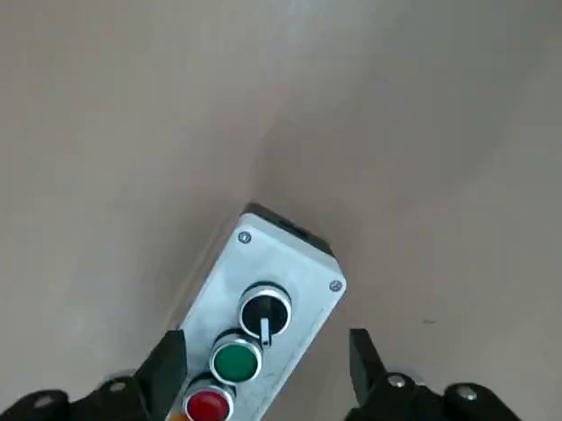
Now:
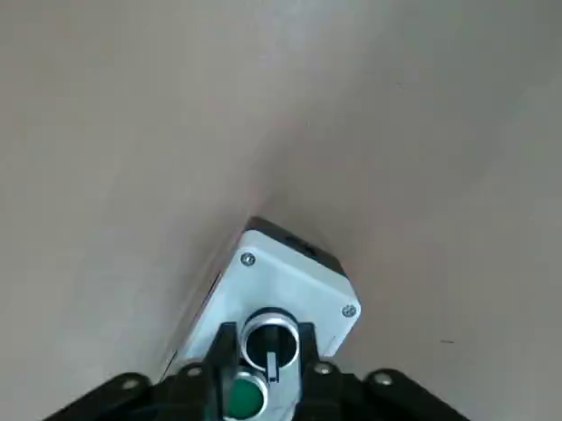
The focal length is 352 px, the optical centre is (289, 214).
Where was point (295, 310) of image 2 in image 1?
[287, 284]
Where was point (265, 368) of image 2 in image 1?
[258, 335]
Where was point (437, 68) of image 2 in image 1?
[421, 68]
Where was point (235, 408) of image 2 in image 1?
[230, 372]
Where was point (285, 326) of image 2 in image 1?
[278, 298]
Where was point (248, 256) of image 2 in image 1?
[245, 235]
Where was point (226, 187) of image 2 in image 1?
[225, 175]
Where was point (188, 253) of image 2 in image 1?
[188, 235]
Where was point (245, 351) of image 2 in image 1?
[241, 320]
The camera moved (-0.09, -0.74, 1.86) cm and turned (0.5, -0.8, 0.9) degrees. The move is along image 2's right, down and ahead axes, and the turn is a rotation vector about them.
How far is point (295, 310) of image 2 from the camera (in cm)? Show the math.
In image 1: (287, 284)
Lens distortion: small
Corrected for the turn = (287, 284) rotated by (-0.5, 0.8, -0.9) degrees = (293, 287)
Shift in y = 287 - 310 = -23 px
Pixels from centre = 287 - 214 = 73 px
Depth = (focal length × move down - pixels from centre × move ahead) / shift = (352 × (-0.74) - 73 × 1.86) / (-23) = (-260.48 - 135.78) / (-23) = -396.26 / (-23) = 17.2 cm
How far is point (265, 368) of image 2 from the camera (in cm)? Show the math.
In image 1: (258, 335)
Lens distortion: small
Corrected for the turn = (258, 335) rotated by (-0.5, 0.8, -0.9) degrees = (265, 339)
Shift in y = 339 - 368 = -29 px
Pixels from centre = 339 - 214 = 125 px
Depth = (focal length × move down - pixels from centre × move ahead) / shift = (352 × (-0.74) - 125 × 1.86) / (-29) = (-260.48 - 232.5) / (-29) = -492.98 / (-29) = 17.0 cm
